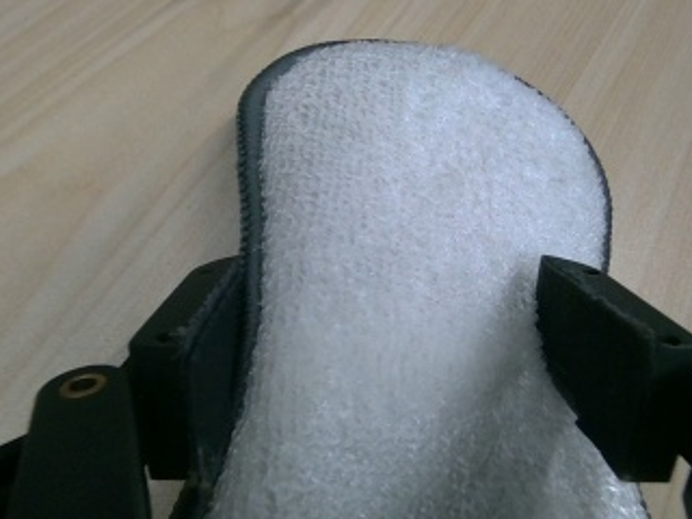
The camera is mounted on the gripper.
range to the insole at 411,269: 9.4cm
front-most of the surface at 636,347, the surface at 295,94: the surface at 636,347
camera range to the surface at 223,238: 11.9cm
